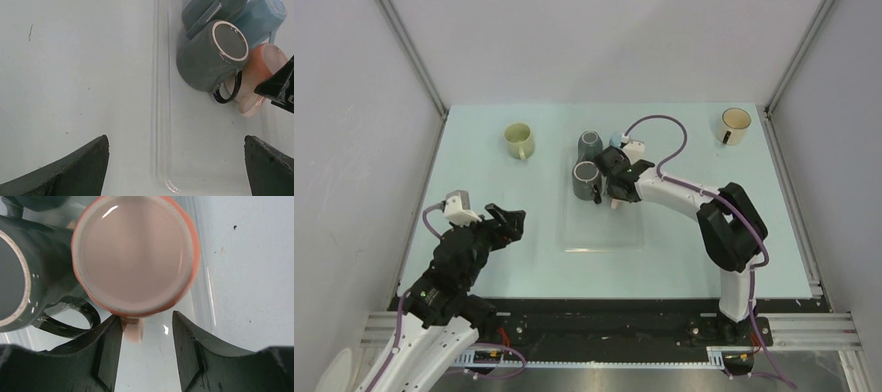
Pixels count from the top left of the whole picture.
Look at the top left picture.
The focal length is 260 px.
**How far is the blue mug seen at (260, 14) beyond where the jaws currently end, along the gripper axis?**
13.7 inches

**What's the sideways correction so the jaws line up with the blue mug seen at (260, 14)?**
5.8 inches right

